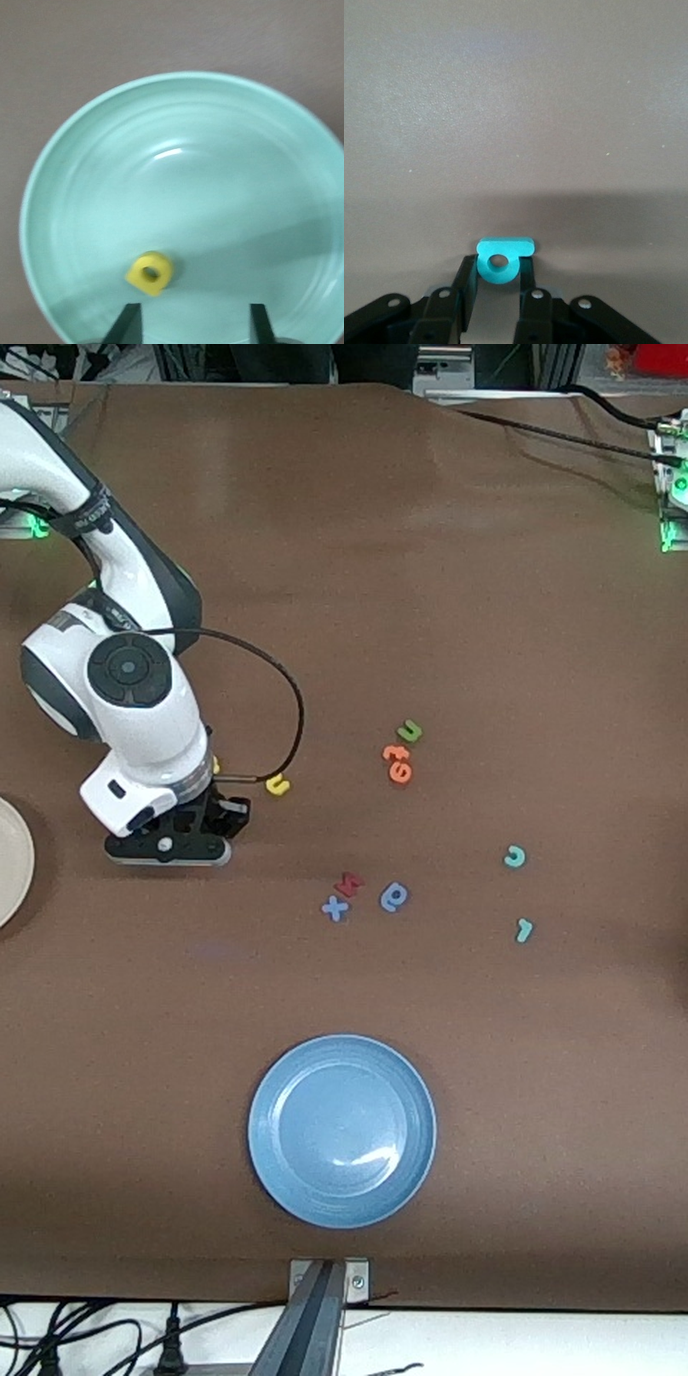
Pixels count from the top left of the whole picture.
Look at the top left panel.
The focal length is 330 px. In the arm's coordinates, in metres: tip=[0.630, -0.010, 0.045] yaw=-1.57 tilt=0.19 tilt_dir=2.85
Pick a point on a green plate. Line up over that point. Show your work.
Green plate: pixel (196, 158)
Spot straight below the gripper: (203, 273)
Error right in the picture ≈ -0.002 m
Error up in the picture ≈ 0.073 m
Picture right, in the arm's axes = (cos(yaw), sin(yaw)) = (cos(-1.57), sin(-1.57)) = (0.001, -1.000)
Picture up, in the arm's axes = (-sin(yaw), cos(yaw)) = (1.000, 0.001)
Move = error right × picture right + error up × picture up = -0.002 × (0.001, -1.000) + 0.073 × (1.000, 0.001) = (0.073, 0.002) m
New position = tip + move = (0.630, -0.010) + (0.073, 0.002) = (0.703, -0.008) m
Length of the move = √(0.073² + 0.002²) = 0.073 m
Lined up to begin with (within 0.02 m)? 0.073 ≥ 0.02, so no
